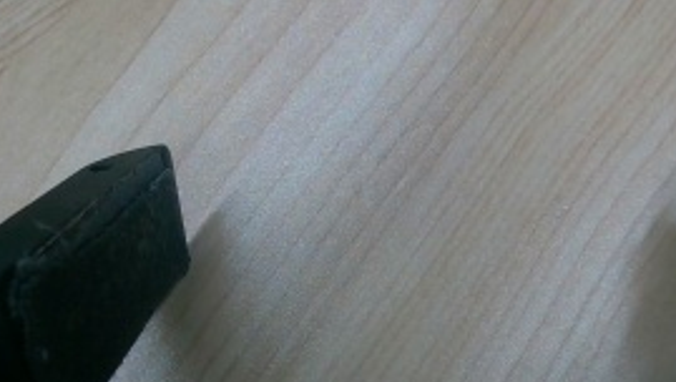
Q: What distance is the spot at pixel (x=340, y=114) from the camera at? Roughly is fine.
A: 11 cm
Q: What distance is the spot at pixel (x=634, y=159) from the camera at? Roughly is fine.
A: 10 cm
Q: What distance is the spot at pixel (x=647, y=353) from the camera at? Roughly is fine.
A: 8 cm
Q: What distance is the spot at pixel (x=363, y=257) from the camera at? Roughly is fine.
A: 10 cm
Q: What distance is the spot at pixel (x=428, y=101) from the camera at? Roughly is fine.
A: 11 cm
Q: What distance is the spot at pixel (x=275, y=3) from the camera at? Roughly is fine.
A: 12 cm
